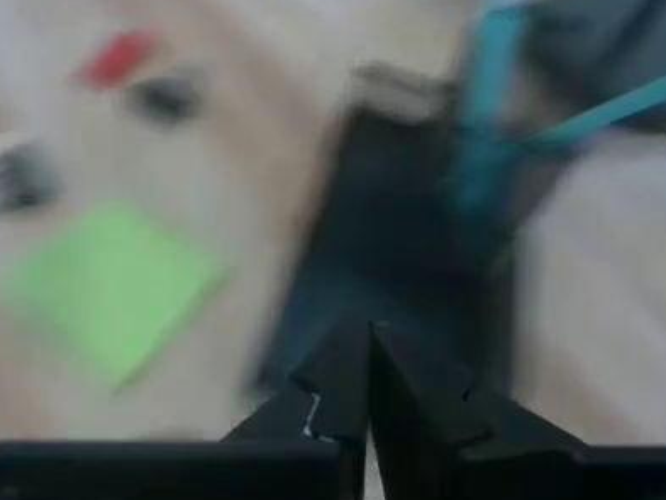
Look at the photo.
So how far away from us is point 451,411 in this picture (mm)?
Around 66 mm.
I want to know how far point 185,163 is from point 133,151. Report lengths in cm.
Around 3.1 cm.
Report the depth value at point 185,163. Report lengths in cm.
Around 31.0 cm.
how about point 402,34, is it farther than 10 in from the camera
Yes.
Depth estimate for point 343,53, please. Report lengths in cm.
Around 39.5 cm.
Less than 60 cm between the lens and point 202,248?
Yes.
